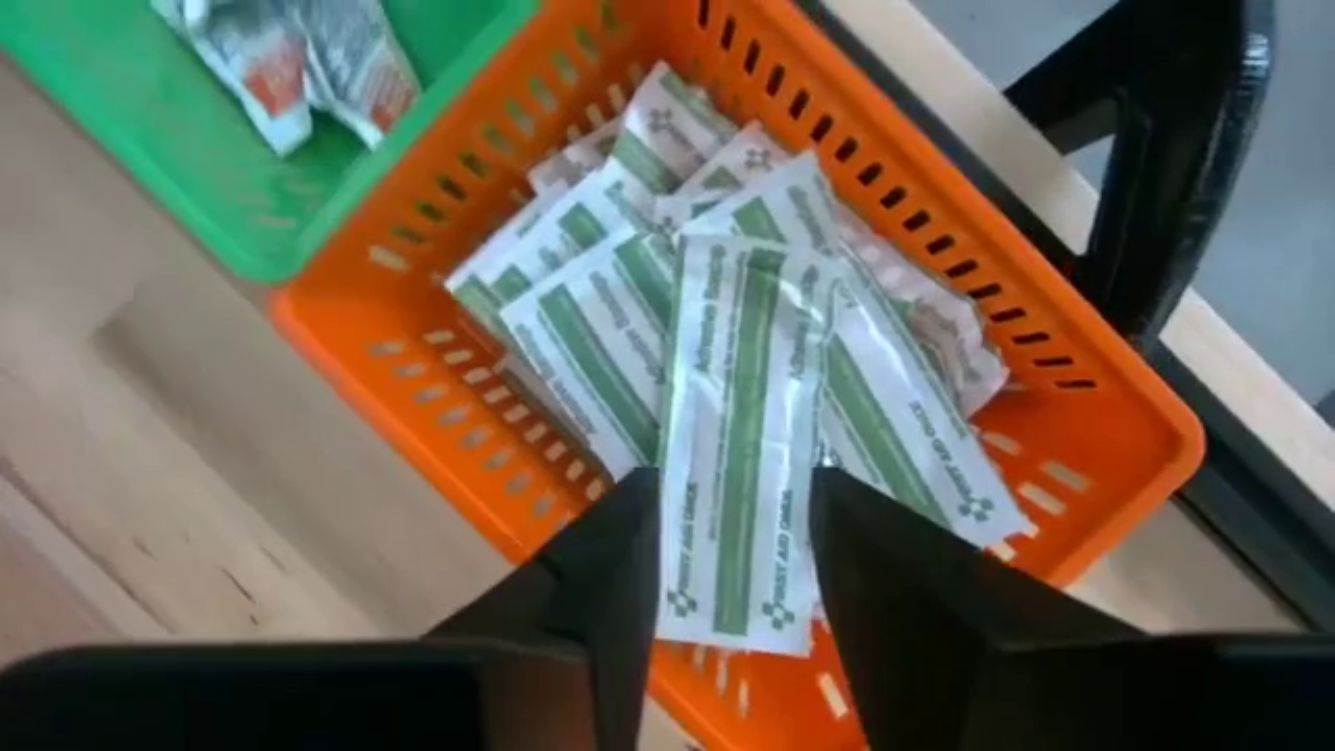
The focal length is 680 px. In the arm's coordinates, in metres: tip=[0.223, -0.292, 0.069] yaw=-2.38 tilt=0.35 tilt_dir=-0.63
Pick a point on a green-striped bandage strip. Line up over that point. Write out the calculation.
Green-striped bandage strip: pixel (729, 451)
Where the gripper would land: (741, 463)
Error right in the picture ≈ -0.003 m
Error up in the picture ≈ 0.003 m
Picture right, in the arm's axes = (cos(yaw), sin(yaw)) = (cos(-2.38), sin(-2.38)) = (-0.724, -0.690)
Picture up, in the arm's axes = (-sin(yaw), cos(yaw)) = (0.690, -0.724)
Move = error right × picture right + error up × picture up = -0.003 × (-0.724, -0.690) + 0.003 × (0.690, -0.724) = (0.004, 0.000) m
Goal = tip + move = (0.223, -0.292) + (0.004, 0.000) = (0.227, -0.292) m
Distance to move = √(0.004² + 0.000²) = 0.004 m
Lined up before moving (within 0.02 m)? 0.004 < 0.02, so yes
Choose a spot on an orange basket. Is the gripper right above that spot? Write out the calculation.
Orange basket: pixel (1085, 451)
Where the gripper would land: (741, 463)
Error right in the picture ≈ 0.072 m
Error up in the picture ≈ 0.002 m
Picture right, in the arm's axes = (cos(yaw), sin(yaw)) = (cos(-2.38), sin(-2.38)) = (-0.724, -0.690)
Picture up, in the arm's axes = (-sin(yaw), cos(yaw)) = (0.690, -0.724)
Move = error right × picture right + error up × picture up = 0.072 × (-0.724, -0.690) + 0.002 × (0.690, -0.724) = (-0.051, -0.051) m
Goal = tip + move = (0.223, -0.292) + (-0.051, -0.051) = (0.172, -0.343) m
Distance to move = √((-0.051)² + (-0.051)²) = 0.072 m
Lined up (within 0.02 m)? 0.072 ≥ 0.02, so no
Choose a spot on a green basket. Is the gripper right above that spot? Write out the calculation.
Green basket: pixel (230, 178)
Where the gripper would land: (741, 463)
Error right in the picture ≈ -0.110 m
Error up in the picture ≈ 0.060 m
Picture right, in the arm's axes = (cos(yaw), sin(yaw)) = (cos(-2.38), sin(-2.38)) = (-0.724, -0.690)
Picture up, in the arm's axes = (-sin(yaw), cos(yaw)) = (0.690, -0.724)
Move = error right × picture right + error up × picture up = -0.110 × (-0.724, -0.690) + 0.060 × (0.690, -0.724) = (0.121, 0.032) m
Goal = tip + move = (0.223, -0.292) + (0.121, 0.032) = (0.344, -0.260) m
Distance to move = √(0.121² + 0.032²) = 0.125 m
Lined up (within 0.02 m)? 0.125 ≥ 0.02, so no
